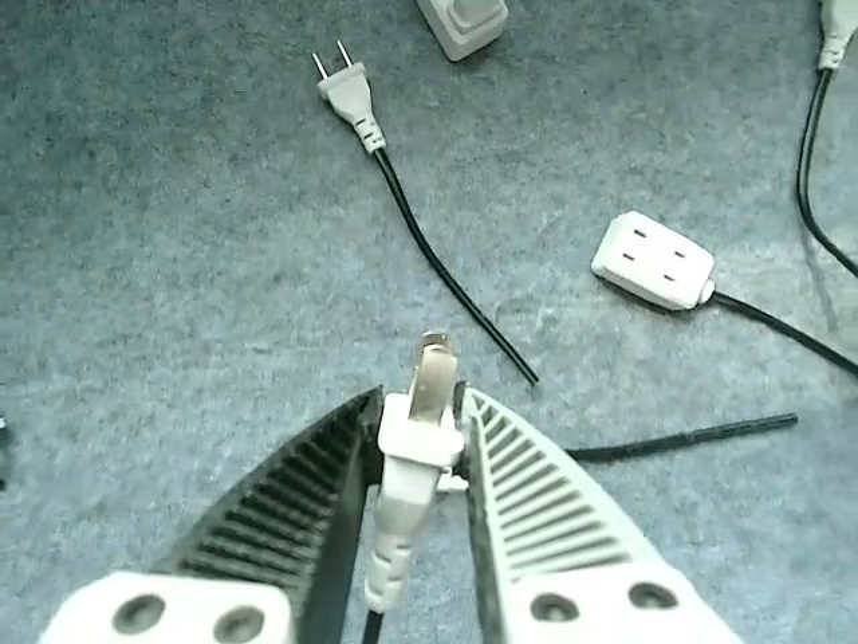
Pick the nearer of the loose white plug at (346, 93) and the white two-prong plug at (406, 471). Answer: white two-prong plug
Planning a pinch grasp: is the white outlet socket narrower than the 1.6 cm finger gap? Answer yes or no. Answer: No.
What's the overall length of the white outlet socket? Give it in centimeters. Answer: 5.3
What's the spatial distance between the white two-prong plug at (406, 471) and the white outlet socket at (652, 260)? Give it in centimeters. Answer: 19.1
